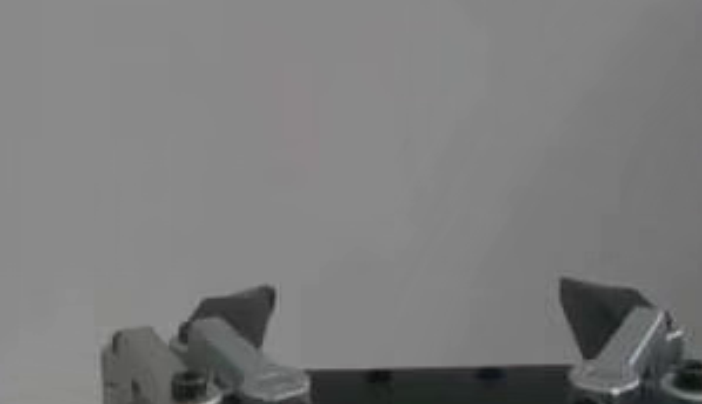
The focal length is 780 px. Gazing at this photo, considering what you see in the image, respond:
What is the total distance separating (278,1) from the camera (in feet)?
1.728

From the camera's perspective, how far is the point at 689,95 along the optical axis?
554 mm

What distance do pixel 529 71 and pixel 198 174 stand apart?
0.795 feet

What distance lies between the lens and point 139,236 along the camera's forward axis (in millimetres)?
530

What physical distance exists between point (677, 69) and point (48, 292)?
0.468 metres

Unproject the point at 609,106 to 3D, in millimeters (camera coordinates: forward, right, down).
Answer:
(549, 189, -69)

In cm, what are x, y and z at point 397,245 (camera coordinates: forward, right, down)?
(54.2, 3.4, 2.9)

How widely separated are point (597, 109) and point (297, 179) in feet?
0.728

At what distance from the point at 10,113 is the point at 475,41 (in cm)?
31.8

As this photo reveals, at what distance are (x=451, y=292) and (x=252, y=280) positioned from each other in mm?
138

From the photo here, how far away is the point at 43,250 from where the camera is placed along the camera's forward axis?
1.726ft

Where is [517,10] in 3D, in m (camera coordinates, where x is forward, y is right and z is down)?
(0.540, 0.120, -0.137)

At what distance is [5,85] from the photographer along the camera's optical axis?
20.39 inches

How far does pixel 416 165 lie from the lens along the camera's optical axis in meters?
0.540

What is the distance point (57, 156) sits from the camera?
52.3 centimetres

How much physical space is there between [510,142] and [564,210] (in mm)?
63

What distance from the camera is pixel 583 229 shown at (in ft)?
1.811

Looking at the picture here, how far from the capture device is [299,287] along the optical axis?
539 millimetres
